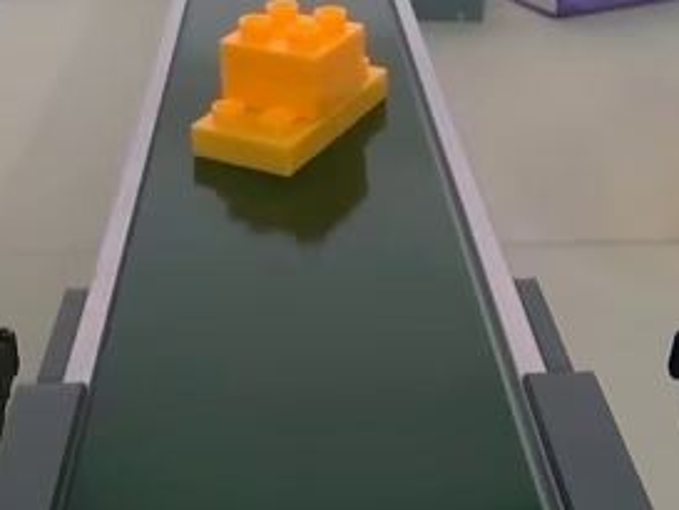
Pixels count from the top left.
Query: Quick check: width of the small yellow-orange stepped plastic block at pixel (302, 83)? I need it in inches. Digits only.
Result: 1.8
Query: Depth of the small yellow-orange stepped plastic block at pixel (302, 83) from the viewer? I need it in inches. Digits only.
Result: 10.1
